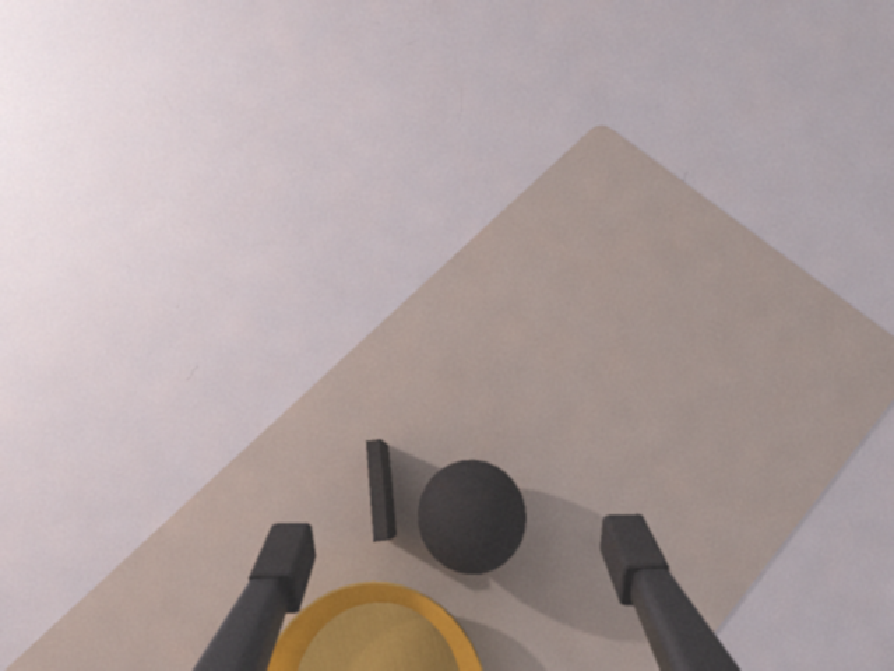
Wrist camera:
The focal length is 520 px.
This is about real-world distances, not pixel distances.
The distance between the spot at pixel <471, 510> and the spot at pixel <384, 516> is 51 mm.
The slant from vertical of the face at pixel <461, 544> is 61 degrees.
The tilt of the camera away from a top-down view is 18 degrees.
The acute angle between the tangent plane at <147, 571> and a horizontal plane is 0 degrees.
